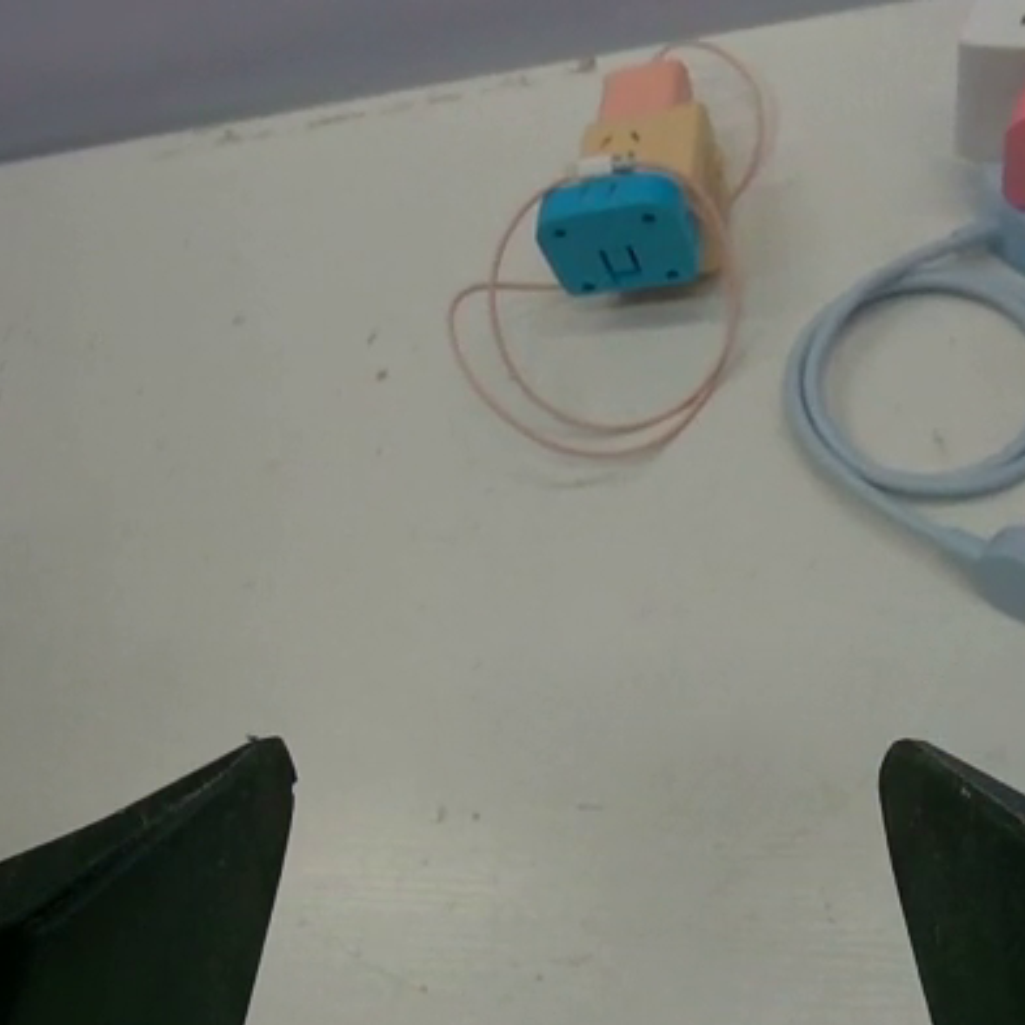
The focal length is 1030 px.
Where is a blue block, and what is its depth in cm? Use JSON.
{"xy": [616, 233], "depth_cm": 43.2}
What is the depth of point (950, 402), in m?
0.425
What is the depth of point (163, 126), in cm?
67.8
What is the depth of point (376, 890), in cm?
41.1
